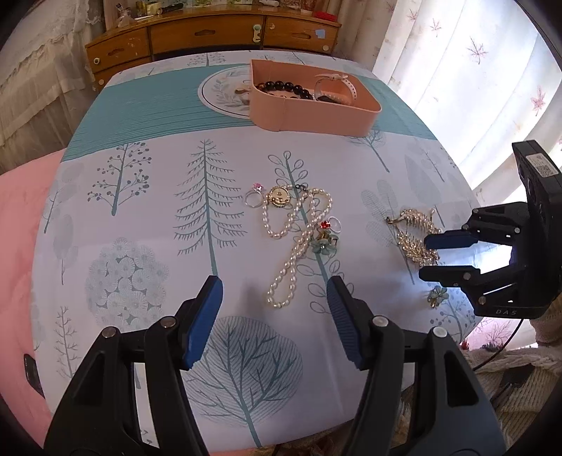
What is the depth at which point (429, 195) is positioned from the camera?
0.24 m

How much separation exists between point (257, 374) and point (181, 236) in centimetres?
12.5

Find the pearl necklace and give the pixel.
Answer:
(301,240)

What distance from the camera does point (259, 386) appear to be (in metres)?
0.12

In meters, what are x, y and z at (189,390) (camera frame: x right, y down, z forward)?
(-0.063, 0.125, 0.112)

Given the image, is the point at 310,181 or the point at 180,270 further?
the point at 310,181

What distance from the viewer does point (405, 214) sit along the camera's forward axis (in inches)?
8.11

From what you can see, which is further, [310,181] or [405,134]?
[405,134]

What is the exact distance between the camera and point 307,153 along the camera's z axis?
0.770ft

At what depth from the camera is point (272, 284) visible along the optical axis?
6.27 inches

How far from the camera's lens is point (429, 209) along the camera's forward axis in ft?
0.73

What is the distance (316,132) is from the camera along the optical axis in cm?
25.5

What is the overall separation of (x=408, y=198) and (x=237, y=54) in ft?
1.51

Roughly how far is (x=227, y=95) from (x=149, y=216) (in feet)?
0.71

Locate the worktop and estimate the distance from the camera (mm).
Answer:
(141, 228), 167 mm

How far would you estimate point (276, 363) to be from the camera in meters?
0.13

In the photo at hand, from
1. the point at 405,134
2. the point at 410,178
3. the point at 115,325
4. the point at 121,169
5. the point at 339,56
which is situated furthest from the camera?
the point at 339,56

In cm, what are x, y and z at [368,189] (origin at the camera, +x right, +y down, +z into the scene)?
(10.2, -3.4, 22.1)

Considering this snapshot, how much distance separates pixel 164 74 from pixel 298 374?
503 mm
